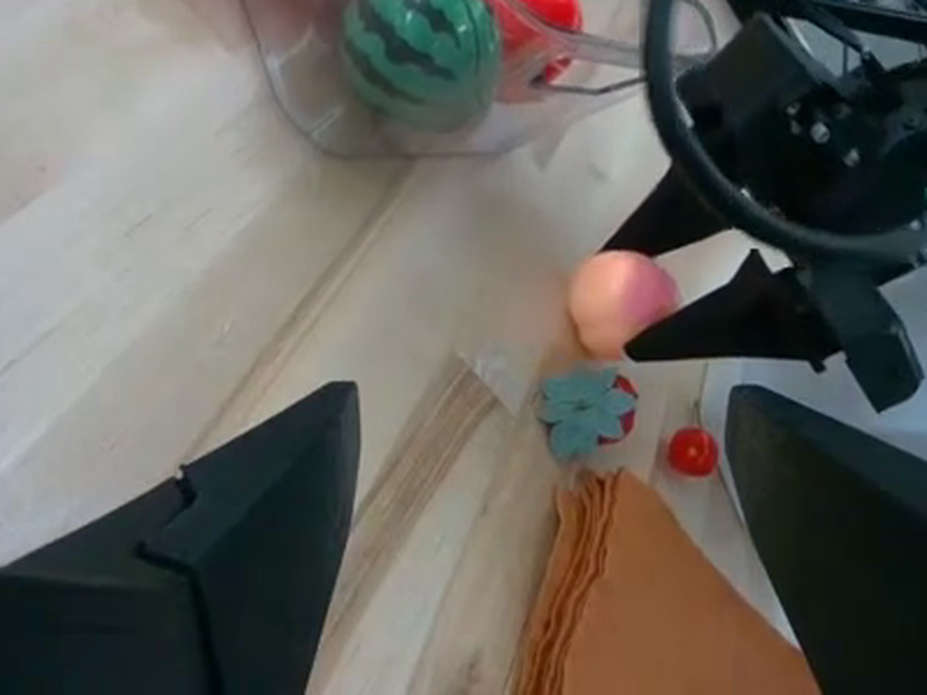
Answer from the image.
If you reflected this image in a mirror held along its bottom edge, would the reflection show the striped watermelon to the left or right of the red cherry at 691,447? left
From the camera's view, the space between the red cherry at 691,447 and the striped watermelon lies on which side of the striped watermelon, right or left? right
